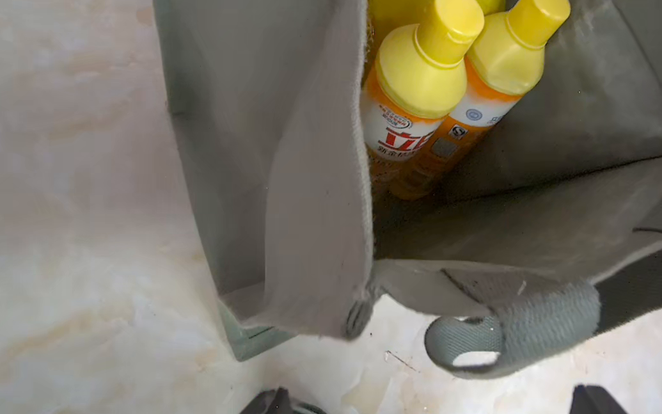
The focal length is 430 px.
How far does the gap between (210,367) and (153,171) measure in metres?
0.150

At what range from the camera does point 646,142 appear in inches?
8.58

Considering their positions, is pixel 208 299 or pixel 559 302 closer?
pixel 559 302

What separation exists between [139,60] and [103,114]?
5.6 cm

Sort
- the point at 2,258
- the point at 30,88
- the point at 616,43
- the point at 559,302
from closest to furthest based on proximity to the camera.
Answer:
1. the point at 559,302
2. the point at 616,43
3. the point at 2,258
4. the point at 30,88

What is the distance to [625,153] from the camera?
9.12 inches

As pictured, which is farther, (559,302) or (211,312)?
(211,312)

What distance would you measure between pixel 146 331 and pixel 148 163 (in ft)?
0.400

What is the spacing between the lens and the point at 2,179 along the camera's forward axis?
1.179 ft

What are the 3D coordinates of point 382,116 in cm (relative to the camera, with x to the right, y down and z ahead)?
(3.0, -4.9, 24.3)

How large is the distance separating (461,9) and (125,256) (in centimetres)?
29.2

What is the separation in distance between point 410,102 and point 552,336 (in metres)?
0.138

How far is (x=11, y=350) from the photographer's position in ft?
1.081

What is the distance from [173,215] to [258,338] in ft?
0.370

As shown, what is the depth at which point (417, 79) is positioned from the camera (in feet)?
0.703

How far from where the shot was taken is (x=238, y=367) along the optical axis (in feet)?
1.147

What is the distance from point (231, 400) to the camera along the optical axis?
34.1cm

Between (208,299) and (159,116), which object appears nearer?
(208,299)

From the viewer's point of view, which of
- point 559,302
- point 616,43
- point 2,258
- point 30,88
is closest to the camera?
point 559,302

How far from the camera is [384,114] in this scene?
0.789 feet

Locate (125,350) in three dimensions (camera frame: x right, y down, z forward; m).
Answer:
(-0.134, 0.090, 0.340)

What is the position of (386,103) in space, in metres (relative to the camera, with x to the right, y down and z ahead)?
(0.031, -0.054, 0.234)

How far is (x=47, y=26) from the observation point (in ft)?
1.319
